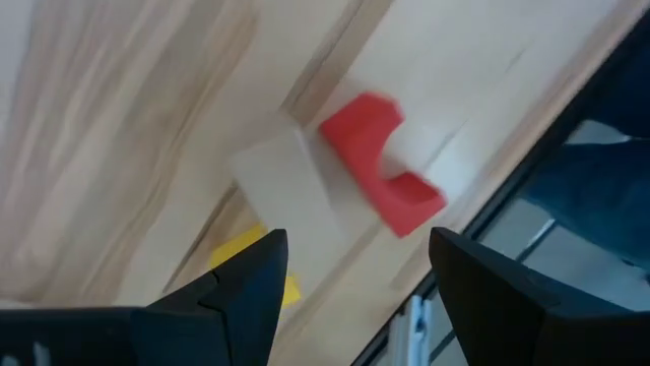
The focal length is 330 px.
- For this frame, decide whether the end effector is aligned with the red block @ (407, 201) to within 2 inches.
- yes
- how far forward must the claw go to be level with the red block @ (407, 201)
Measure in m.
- 0.047 metres
